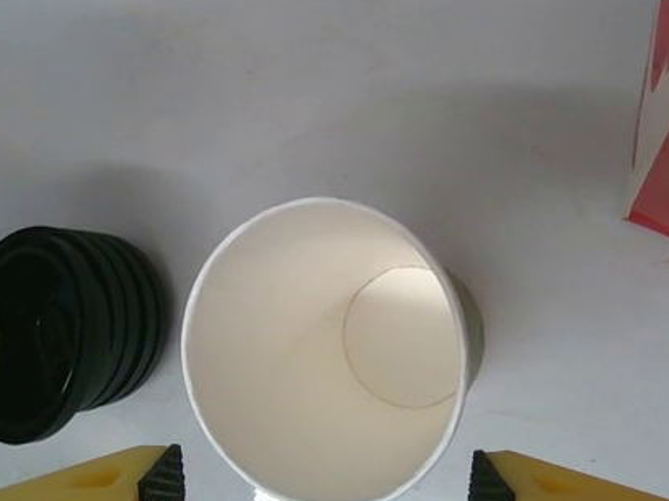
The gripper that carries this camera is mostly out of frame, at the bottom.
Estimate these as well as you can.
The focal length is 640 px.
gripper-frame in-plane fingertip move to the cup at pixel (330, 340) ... Right by 2 mm and down by 88 mm.
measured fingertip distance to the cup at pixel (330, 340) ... 185 mm.
